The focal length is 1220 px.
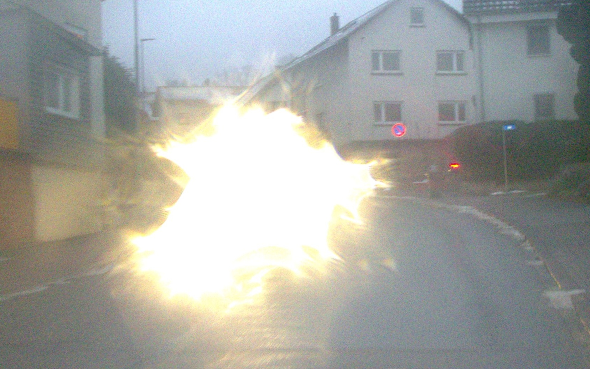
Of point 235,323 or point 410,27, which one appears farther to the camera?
point 410,27

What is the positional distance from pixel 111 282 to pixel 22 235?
6231 mm

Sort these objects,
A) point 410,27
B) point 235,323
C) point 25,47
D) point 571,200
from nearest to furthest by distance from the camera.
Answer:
point 235,323 < point 25,47 < point 571,200 < point 410,27

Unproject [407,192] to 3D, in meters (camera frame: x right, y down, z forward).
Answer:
(4.95, 0.36, 54.03)

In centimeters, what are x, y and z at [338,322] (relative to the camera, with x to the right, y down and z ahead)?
(40, 128, 1138)

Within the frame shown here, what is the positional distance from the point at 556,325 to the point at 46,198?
14233 mm

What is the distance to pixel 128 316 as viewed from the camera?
1227 cm

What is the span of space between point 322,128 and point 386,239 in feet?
57.2

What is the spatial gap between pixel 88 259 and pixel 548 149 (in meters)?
26.3

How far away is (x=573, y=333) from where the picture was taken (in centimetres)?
1025

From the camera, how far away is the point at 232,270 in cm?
1740

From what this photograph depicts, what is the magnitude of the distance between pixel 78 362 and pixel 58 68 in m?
16.0

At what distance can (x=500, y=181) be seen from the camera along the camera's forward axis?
43.5 metres

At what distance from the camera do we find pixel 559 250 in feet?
60.0

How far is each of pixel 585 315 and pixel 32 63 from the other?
14585 mm

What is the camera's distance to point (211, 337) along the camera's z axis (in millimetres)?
10635

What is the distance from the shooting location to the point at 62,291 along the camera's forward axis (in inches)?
586

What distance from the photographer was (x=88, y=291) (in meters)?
14.9

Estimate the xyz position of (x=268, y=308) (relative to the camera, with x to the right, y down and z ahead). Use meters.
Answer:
(-0.28, 1.28, 12.74)

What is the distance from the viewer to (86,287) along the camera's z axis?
15.9m

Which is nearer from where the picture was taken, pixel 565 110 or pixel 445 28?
pixel 565 110

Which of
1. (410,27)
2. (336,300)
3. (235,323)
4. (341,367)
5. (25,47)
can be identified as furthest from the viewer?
(410,27)
